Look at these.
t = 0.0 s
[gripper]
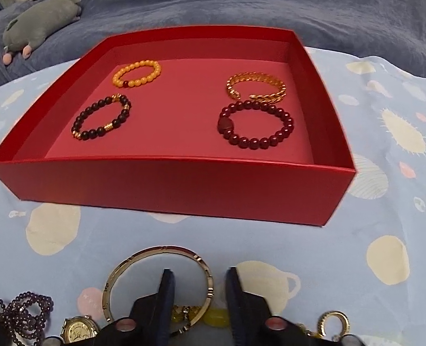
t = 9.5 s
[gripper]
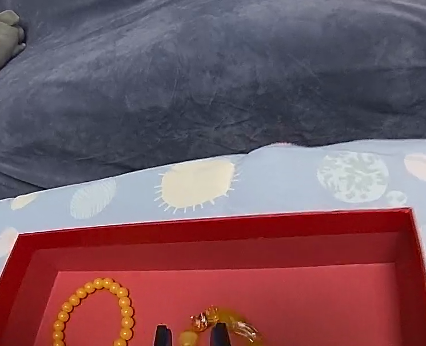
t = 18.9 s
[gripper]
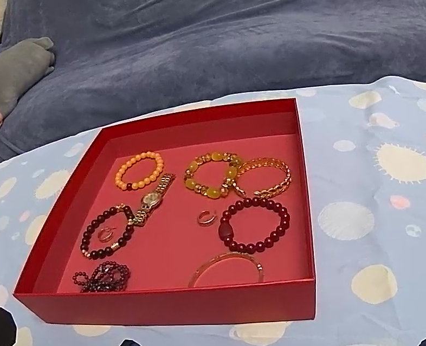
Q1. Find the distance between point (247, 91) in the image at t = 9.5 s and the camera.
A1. 25.6 in.

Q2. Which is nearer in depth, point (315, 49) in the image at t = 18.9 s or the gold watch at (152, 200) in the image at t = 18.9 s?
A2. The gold watch at (152, 200) in the image at t = 18.9 s.

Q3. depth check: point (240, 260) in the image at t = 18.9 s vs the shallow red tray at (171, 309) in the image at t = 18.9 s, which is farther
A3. Point (240, 260) in the image at t = 18.9 s.

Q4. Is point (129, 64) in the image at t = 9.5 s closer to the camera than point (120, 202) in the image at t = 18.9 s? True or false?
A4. False.

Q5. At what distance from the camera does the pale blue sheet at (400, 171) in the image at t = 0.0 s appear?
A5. 6.7 in.

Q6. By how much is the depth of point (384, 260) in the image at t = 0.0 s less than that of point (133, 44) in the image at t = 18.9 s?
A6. 42.4 in.

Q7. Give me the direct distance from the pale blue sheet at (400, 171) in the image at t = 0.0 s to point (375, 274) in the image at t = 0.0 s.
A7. 4.1 in.

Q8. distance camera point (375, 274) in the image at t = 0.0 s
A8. 4.6 in.

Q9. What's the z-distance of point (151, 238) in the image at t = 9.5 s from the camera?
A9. 7.7 in.

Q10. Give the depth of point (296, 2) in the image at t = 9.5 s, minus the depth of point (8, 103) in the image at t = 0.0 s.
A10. 11.1 in.

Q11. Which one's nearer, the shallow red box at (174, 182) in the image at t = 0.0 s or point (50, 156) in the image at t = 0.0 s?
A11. The shallow red box at (174, 182) in the image at t = 0.0 s.

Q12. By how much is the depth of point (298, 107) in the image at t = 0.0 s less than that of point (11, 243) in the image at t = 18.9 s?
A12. 5.9 in.

